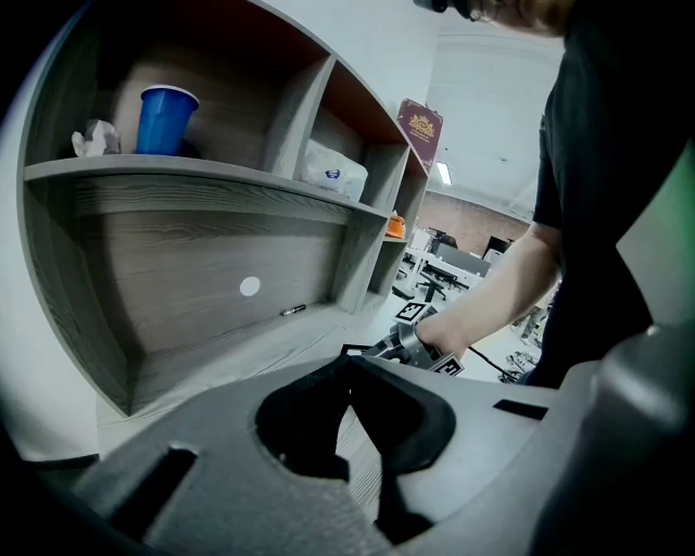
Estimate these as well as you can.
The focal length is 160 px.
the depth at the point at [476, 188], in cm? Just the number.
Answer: 352.4
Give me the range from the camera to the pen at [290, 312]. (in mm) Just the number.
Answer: 477
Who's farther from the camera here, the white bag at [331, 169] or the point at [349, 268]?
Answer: point at [349, 268]
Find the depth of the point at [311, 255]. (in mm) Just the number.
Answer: 465
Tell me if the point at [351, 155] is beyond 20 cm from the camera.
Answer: yes
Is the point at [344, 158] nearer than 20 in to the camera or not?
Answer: yes
